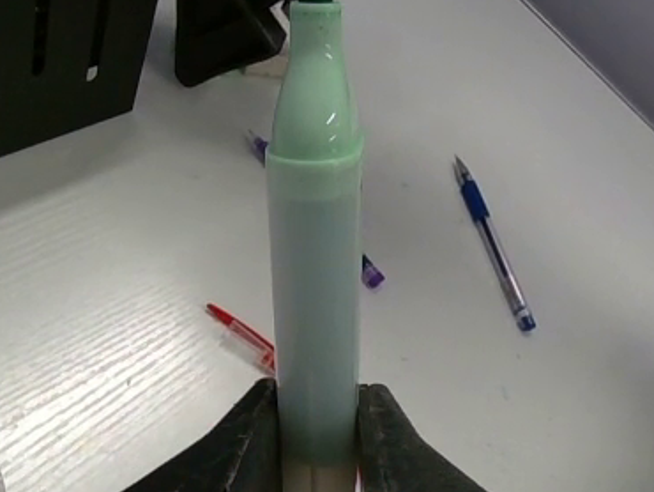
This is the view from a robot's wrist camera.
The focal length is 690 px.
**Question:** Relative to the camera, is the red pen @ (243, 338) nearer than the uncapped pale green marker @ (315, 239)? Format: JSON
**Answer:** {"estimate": false}

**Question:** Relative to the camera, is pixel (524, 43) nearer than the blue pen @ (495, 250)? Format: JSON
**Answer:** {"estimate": false}

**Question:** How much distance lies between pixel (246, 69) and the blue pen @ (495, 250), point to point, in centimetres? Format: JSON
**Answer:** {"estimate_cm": 19.9}

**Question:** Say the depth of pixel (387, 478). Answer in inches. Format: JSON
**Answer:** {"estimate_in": 3.4}

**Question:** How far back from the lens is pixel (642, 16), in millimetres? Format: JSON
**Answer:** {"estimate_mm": 672}

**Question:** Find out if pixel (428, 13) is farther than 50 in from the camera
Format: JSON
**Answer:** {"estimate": false}

